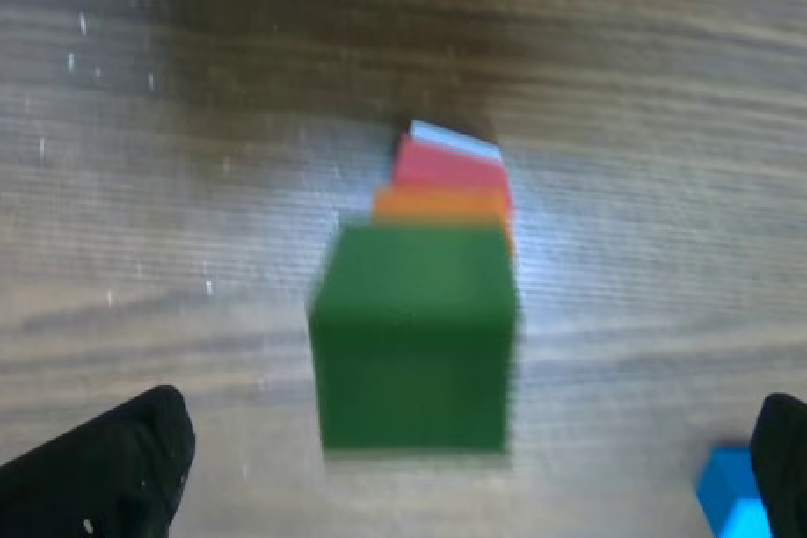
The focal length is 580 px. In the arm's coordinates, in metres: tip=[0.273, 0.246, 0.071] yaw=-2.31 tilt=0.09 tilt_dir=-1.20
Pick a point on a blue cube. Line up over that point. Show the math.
Blue cube: pixel (734, 498)
Where the gripper would land: (463, 230)
Gap right in the picture ≈ 0.099 m
Gap up in the picture ≈ -0.098 m
Picture right, in the arm's axes = (cos(yaw), sin(yaw)) = (cos(-2.31), sin(-2.31)) = (-0.674, -0.739)
Picture up, in the arm's axes = (-sin(yaw), cos(yaw)) = (0.739, -0.674)
Move = gap right * picture right + gap up * picture up = 0.099 * (-0.674, -0.739) + (-0.098) * (0.739, -0.674) = (-0.139, -0.007) m
Target = tip + move = (0.273, 0.246) + (-0.139, -0.007) = (0.134, 0.239) m
Length of the move = sqrt((-0.139)^2 + (-0.007)^2) = 0.139 m
Lined up before moving (within 0.02 m)? 0.139 >= 0.02, so no
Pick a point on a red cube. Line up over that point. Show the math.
Red cube: pixel (450, 155)
Where the gripper would land: (463, 230)
Gap right in the picture ≈ -0.004 m
Gap up in the picture ≈ 0.029 m
Picture right, in the arm's axes = (cos(yaw), sin(yaw)) = (cos(-2.31), sin(-2.31)) = (-0.674, -0.739)
Picture up, in the arm's axes = (-sin(yaw), cos(yaw)) = (0.739, -0.674)
Move = gap right * picture right + gap up * picture up = -0.004 * (-0.674, -0.739) + 0.029 * (0.739, -0.674) = (0.024, -0.017) m
Target = tip + move = (0.273, 0.246) + (0.024, -0.017) = (0.297, 0.229) m
Length of the move = sqrt(0.024^2 + (-0.017)^2) = 0.029 m
Lined up before moving (within 0.02 m)? 0.029 >= 0.02, so no
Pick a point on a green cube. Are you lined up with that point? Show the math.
Green cube: pixel (415, 336)
Where the gripper would land: (463, 230)
Gap right in the picture ≈ -0.008 m
Gap up in the picture ≈ 0.027 m (measured in the arm's xy plane; from this camera angle, the point appears below the landing spot)
Picture right, in the arm's axes = (cos(yaw), sin(yaw)) = (cos(-2.31), sin(-2.31)) = (-0.674, -0.739)
Picture up, in the arm's axes = (-sin(yaw), cos(yaw)) = (0.739, -0.674)
Move = gap right * picture right + gap up * picture up = -0.008 * (-0.674, -0.739) + 0.027 * (0.739, -0.674) = (0.025, -0.012) m
Target = tip + move = (0.273, 0.246) + (0.025, -0.012) = (0.298, 0.234) m
Length of the move = sqrt(0.025^2 + (-0.012)^2) = 0.028 m
Lined up (within 0.02 m)? 0.028 >= 0.02, so no
